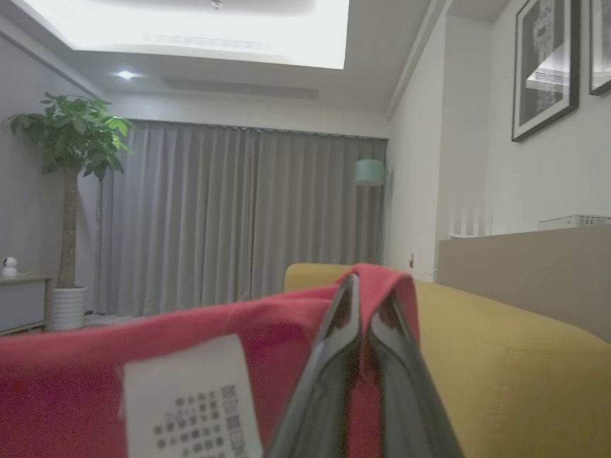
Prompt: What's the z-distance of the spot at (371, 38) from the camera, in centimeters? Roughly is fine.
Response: roughly 263 centimeters

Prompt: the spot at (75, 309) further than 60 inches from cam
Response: yep

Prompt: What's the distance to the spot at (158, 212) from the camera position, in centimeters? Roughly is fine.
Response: roughly 397 centimeters

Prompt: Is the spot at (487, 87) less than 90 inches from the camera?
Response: yep

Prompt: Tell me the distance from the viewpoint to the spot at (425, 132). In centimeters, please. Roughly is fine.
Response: roughly 222 centimeters

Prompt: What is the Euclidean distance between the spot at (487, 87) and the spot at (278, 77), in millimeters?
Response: roughly 2098 millimeters

